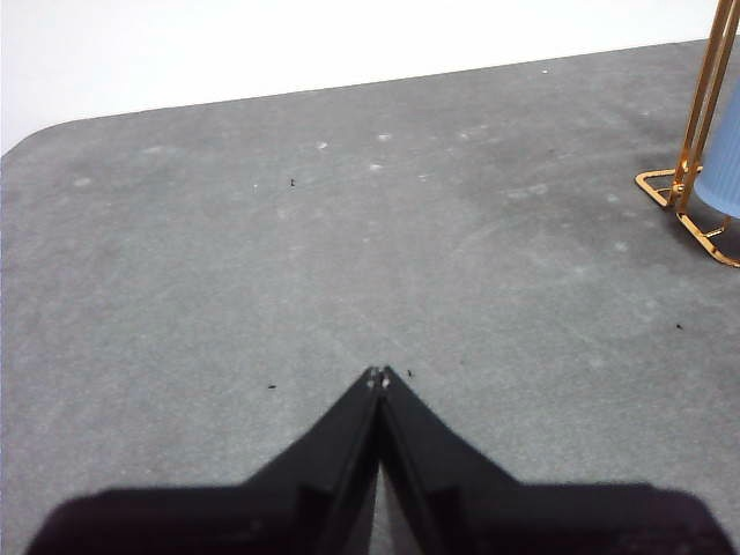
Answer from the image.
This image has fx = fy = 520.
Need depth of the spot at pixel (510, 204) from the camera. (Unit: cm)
Around 40 cm.
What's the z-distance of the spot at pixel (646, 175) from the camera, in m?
Around 0.41 m.
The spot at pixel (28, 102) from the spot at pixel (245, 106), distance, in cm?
Around 28 cm.
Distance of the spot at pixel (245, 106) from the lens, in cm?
Around 66 cm.
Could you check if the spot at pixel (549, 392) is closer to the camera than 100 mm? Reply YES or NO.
NO.
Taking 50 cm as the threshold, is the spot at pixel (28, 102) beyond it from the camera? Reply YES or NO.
YES.
